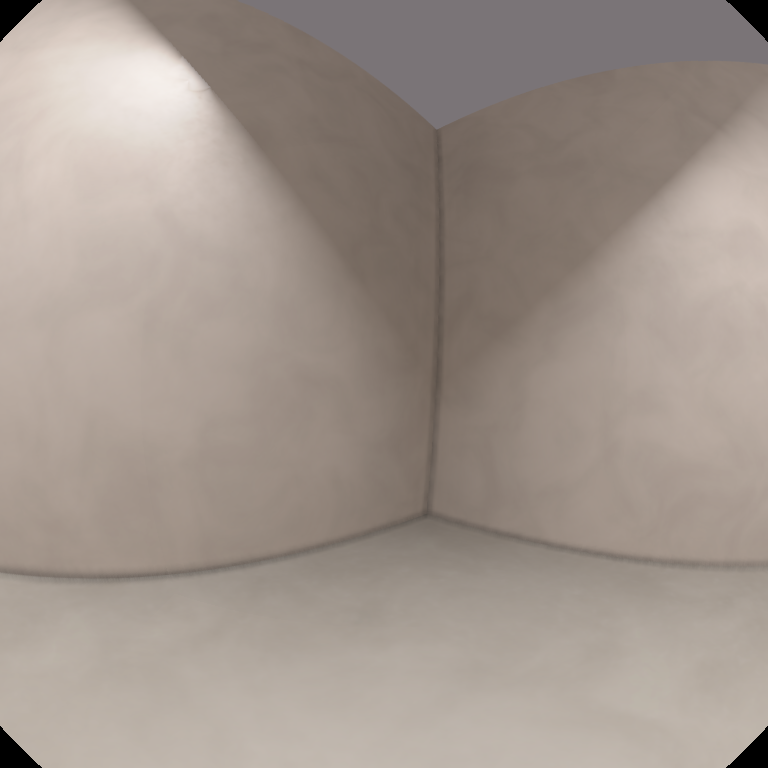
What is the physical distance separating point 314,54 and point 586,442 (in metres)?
2.434

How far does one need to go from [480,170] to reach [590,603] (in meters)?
2.197

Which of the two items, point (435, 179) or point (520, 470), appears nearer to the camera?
point (520, 470)

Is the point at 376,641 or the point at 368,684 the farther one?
the point at 376,641

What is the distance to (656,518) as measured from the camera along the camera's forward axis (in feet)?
2.670

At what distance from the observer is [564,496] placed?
44.24 inches

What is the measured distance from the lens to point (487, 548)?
1.161 m

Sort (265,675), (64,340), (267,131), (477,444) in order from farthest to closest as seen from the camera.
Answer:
(477,444)
(267,131)
(64,340)
(265,675)

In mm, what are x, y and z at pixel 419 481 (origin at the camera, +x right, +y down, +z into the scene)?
(188, 516, 1578)

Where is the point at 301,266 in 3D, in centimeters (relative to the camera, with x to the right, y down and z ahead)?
(-30.9, -44.0, 107.6)

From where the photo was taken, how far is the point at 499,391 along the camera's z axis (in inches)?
55.44

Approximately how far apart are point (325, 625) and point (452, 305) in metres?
1.560

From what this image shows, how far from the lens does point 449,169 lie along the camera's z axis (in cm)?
170.4

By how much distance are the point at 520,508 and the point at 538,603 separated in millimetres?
578

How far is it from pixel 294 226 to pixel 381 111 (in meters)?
1.158

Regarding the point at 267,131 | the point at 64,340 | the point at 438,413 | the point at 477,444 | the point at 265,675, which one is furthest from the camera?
the point at 438,413

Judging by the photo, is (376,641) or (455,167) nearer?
(376,641)

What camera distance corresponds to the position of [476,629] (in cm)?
62.9

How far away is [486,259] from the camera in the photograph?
4.923 ft

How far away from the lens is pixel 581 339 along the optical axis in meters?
1.140

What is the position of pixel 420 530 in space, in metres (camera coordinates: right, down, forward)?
(0.177, 0.709, 1.380)

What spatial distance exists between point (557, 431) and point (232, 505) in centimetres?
130.1

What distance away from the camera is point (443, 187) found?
173.3 cm
